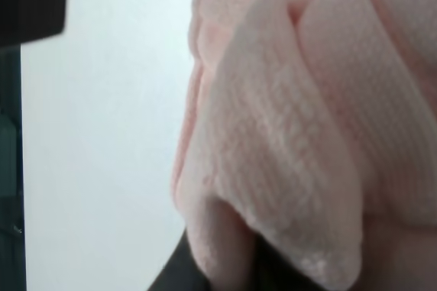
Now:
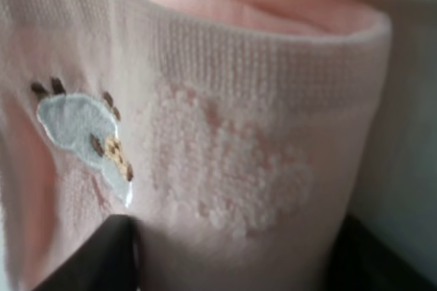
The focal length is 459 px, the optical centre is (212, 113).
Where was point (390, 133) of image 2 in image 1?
out of view
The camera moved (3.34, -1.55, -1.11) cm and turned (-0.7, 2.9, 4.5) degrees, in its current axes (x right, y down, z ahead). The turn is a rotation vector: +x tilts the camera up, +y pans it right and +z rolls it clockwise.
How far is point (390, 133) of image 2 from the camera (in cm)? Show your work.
In image 1: out of view, so can't triangulate
Estimated depth ≈ 10.5 cm
